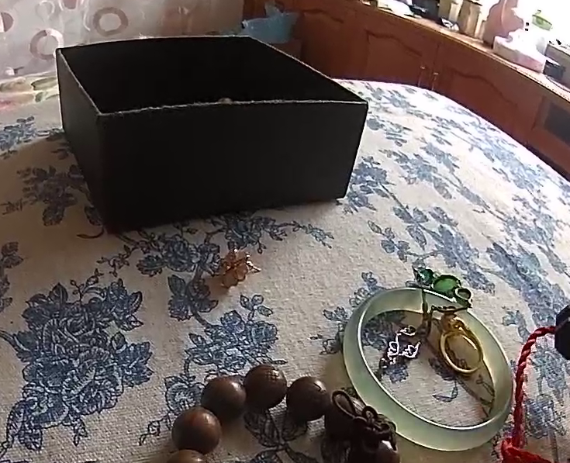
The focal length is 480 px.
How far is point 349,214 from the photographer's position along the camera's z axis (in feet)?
0.815

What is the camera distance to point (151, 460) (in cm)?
11.9

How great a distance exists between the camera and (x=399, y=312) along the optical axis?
194 millimetres

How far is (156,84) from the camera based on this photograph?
0.292 meters

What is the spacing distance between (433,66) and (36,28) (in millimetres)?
1527

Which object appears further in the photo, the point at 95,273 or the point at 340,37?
the point at 340,37

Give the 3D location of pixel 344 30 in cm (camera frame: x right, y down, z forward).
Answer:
(26.6, -78.9, 174.8)

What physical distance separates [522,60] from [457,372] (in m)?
1.466

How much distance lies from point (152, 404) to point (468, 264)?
0.177 m

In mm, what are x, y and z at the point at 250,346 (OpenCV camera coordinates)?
(-12, 40, 163)

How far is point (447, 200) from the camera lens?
0.293 meters

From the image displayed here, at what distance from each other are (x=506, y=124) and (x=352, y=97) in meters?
1.279

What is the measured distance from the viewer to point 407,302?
196mm

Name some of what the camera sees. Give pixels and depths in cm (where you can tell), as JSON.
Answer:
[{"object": "pale green jade bangle", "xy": [423, 366]}, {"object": "red cord bracelet", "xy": [548, 433]}, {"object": "black open box", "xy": [207, 139], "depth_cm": 19.5}, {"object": "brown wooden bead bracelet", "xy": [244, 450]}, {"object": "small gold ornament", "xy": [237, 268], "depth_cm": 18.1}]

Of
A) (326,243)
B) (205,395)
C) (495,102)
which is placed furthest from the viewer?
(495,102)

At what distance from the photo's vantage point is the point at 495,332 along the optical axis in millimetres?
200

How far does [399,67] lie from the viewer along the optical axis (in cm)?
159.1

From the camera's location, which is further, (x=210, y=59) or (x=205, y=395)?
(x=210, y=59)
